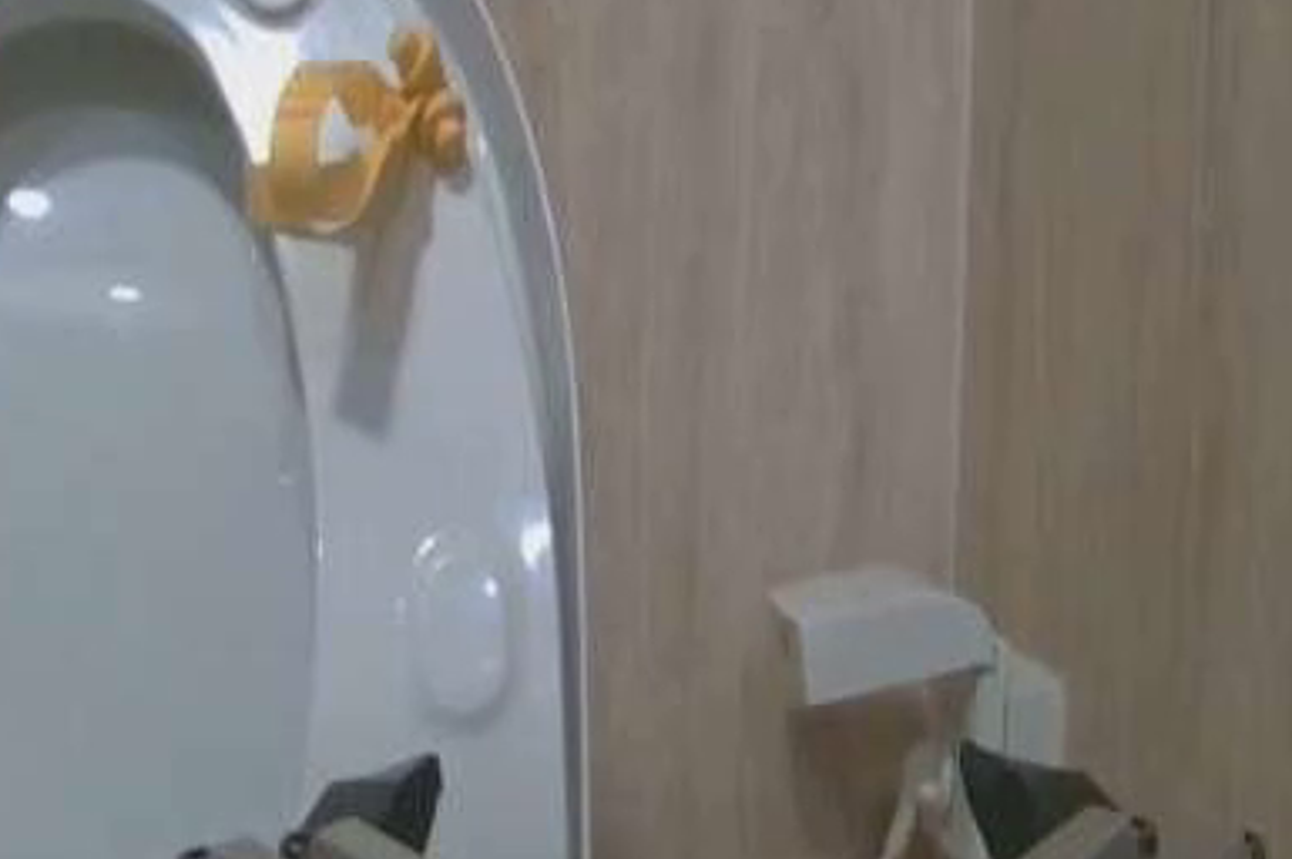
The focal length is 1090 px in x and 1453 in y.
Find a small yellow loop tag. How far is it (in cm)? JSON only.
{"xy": [300, 192], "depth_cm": 35.9}
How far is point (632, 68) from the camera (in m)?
0.699
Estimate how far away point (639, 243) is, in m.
0.690
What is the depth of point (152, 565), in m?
0.401
